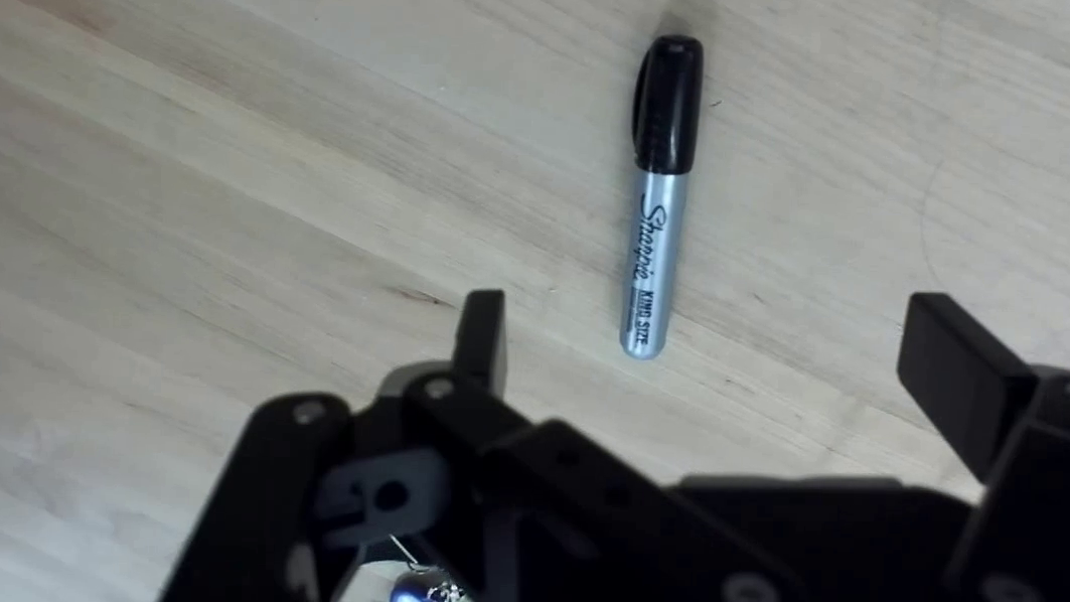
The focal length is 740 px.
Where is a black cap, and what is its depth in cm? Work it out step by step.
Position in the image: (668, 87)
Endpoints: (660, 173), (674, 35)
Size in the image = sqrt((674 - 660)^2 + (173 - 35)^2) = 139 px
Actual size: about 5.2 cm
Distance from the camera = focal length * actual size / size in the image = 740 * 5.2 / 139 = 27.7 cm
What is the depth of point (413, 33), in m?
0.30
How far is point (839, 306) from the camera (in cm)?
32.0
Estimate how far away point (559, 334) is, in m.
0.35
